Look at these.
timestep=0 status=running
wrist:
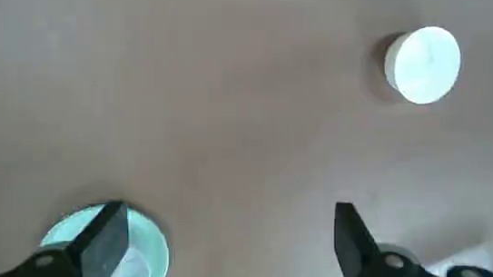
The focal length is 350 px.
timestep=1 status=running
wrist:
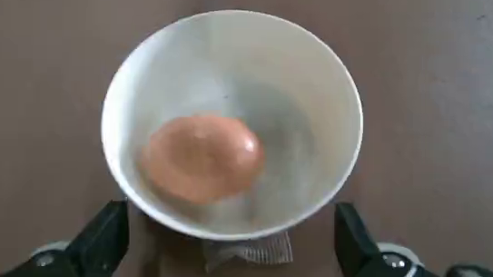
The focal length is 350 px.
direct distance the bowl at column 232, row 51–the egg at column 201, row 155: 2.3 in
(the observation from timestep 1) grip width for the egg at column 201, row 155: 1.7 in
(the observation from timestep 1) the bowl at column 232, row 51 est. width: 4.3 in
